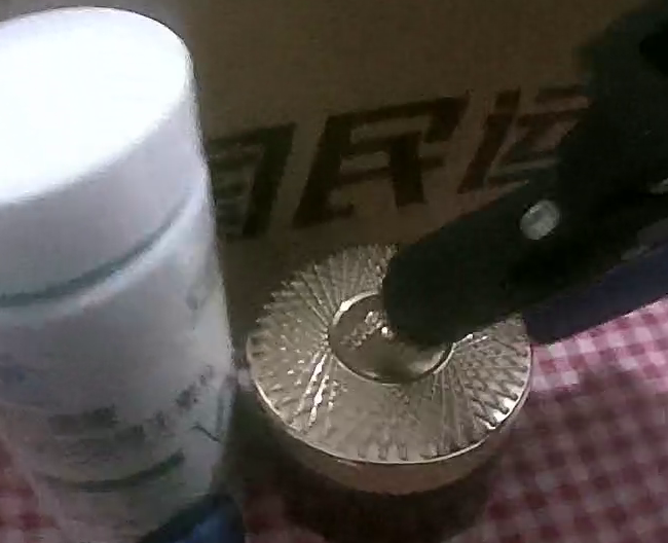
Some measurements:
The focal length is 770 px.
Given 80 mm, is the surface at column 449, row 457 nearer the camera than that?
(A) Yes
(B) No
(B) No
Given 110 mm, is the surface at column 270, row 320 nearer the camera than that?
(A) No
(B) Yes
(A) No
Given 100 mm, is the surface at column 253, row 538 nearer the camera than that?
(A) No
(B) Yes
(A) No
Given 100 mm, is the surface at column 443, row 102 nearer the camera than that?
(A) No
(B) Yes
(A) No
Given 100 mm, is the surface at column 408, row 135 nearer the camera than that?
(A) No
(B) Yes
(A) No
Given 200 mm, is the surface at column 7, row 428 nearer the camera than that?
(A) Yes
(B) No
(A) Yes
